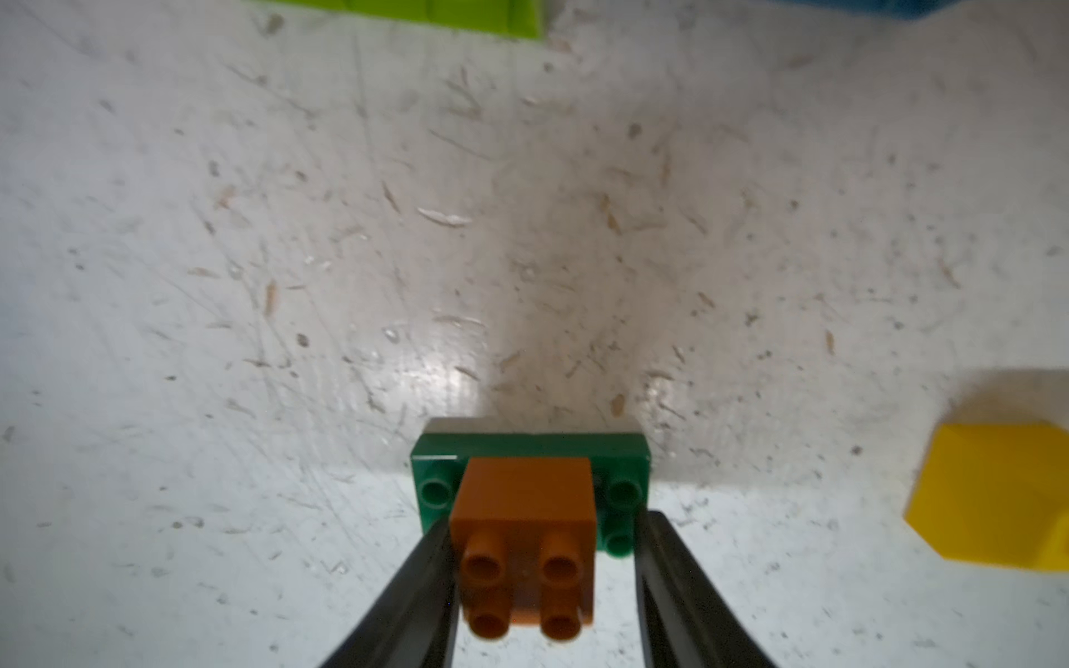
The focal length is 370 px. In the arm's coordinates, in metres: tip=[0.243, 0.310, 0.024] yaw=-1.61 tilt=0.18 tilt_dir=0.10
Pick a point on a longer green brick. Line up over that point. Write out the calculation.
Longer green brick: pixel (529, 448)
Going straight down, the gripper lands at: (544, 540)
Error right in the picture ≈ -0.005 m
Error up in the picture ≈ 0.018 m
Picture right, in the arm's axes = (cos(yaw), sin(yaw)) = (cos(-1.61), sin(-1.61)) = (-0.039, -0.999)
Picture up, in the arm's axes = (-sin(yaw), cos(yaw)) = (0.999, -0.039)
Move = error right × picture right + error up × picture up = -0.005 × (-0.039, -0.999) + 0.018 × (0.999, -0.039) = (0.018, 0.004) m
New position = tip + move = (0.243, 0.310) + (0.018, 0.004) = (0.261, 0.314) m
Length of the move = √(0.018² + 0.004²) = 0.018 m
Already lined up (within 0.02 m)? 0.018 < 0.02, so yes
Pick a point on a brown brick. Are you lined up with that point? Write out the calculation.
Brown brick: pixel (523, 502)
Going straight down, the gripper lands at: (544, 540)
Error right in the picture ≈ -0.005 m
Error up in the picture ≈ 0.018 m
Picture right, in the arm's axes = (cos(yaw), sin(yaw)) = (cos(-1.61), sin(-1.61)) = (-0.039, -0.999)
Picture up, in the arm's axes = (-sin(yaw), cos(yaw)) = (0.999, -0.039)
Move = error right × picture right + error up × picture up = -0.005 × (-0.039, -0.999) + 0.018 × (0.999, -0.039) = (0.018, 0.004) m
New position = tip + move = (0.243, 0.310) + (0.018, 0.004) = (0.261, 0.314) m
Length of the move = √(0.018² + 0.004²) = 0.018 m
Lined up (within 0.02 m)? 0.018 < 0.02, so yes
